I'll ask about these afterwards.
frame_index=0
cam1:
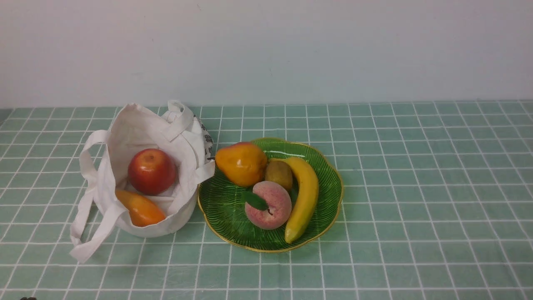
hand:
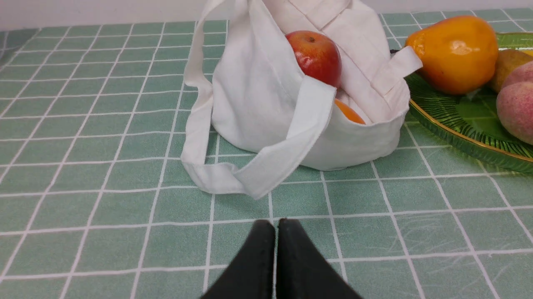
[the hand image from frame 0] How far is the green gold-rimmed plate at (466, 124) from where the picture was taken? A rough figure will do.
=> 37 cm
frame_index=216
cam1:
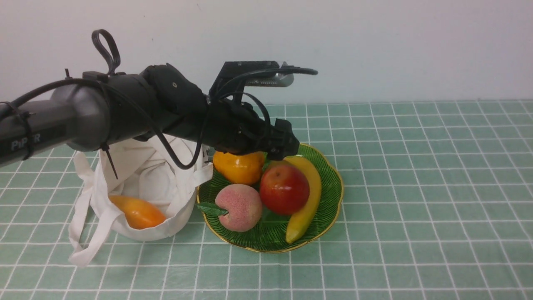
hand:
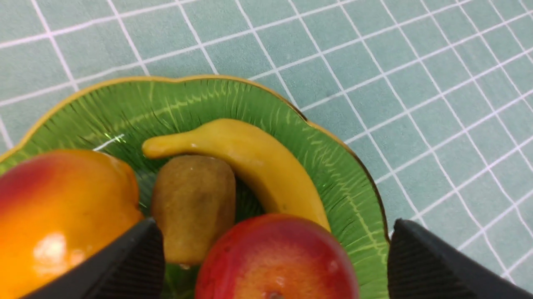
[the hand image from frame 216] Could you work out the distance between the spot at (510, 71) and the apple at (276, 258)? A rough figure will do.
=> 39 cm
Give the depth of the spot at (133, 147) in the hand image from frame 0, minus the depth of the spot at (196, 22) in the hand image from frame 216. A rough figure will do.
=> 6 cm
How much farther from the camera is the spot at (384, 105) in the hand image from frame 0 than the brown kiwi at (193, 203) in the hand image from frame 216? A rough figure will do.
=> 14 cm
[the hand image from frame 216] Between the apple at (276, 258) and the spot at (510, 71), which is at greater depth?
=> the spot at (510, 71)
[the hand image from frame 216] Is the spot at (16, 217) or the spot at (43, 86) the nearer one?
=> the spot at (16, 217)
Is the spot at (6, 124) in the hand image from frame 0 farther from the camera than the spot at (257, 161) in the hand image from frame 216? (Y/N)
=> Y
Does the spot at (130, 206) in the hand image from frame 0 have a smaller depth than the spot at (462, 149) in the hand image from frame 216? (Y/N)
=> Y
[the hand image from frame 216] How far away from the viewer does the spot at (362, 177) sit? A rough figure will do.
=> 26 cm
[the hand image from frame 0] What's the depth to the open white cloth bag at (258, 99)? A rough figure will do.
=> 30 cm
